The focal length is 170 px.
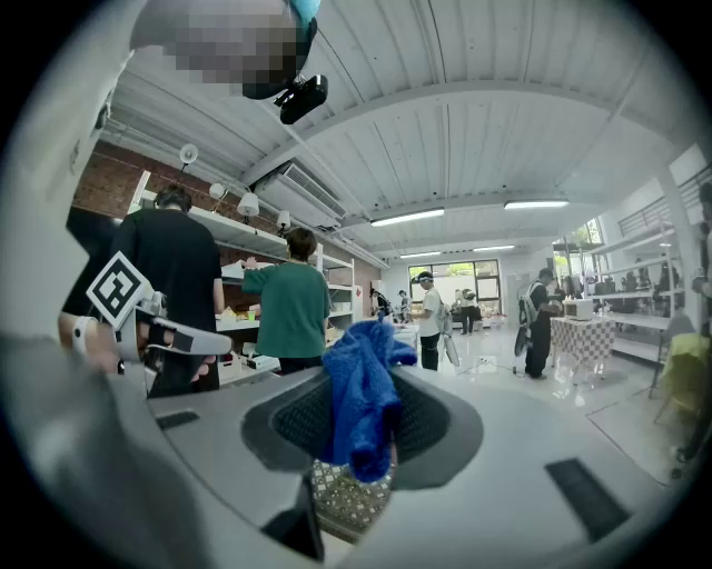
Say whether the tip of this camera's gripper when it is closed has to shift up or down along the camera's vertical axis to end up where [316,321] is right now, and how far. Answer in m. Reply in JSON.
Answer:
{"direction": "down", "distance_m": 0.220}

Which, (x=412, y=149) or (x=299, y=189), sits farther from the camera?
(x=299, y=189)

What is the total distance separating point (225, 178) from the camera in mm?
1400

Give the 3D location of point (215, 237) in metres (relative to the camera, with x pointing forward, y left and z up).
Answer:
(1.347, 1.534, 0.488)

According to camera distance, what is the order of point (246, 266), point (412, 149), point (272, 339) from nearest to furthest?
point (272, 339) < point (246, 266) < point (412, 149)

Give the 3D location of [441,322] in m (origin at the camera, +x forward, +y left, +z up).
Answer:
(1.844, -0.916, -0.458)

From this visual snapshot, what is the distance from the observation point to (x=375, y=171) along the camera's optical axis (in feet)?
6.66

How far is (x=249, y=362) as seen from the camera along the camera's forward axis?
1.19 metres

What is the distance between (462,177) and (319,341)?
9.135ft

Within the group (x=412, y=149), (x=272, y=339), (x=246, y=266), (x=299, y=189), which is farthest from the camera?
(x=299, y=189)

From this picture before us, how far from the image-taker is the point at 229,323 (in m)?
1.08

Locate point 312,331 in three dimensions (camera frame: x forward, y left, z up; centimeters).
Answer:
(112.4, 36.6, -33.6)

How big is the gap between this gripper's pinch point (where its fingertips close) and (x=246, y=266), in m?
1.65

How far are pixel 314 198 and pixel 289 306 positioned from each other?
1.71 m

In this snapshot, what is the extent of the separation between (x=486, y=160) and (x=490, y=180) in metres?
0.47

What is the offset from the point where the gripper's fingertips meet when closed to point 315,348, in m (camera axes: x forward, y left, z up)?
(1.014, 0.339, -0.406)

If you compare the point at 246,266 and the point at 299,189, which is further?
the point at 299,189

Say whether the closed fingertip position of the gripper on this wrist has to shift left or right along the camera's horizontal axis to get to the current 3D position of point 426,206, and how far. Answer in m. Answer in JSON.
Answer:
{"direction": "right", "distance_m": 1.118}

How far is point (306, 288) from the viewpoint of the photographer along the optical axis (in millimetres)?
1120

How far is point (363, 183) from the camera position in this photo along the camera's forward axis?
228.2 cm

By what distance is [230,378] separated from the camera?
95.6 cm

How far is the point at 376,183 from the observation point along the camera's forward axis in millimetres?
2288

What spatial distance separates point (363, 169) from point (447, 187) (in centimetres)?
135.8

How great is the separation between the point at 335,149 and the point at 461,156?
1.55 meters

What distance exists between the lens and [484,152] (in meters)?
1.45

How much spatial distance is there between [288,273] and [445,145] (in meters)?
2.16

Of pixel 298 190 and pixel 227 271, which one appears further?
pixel 298 190
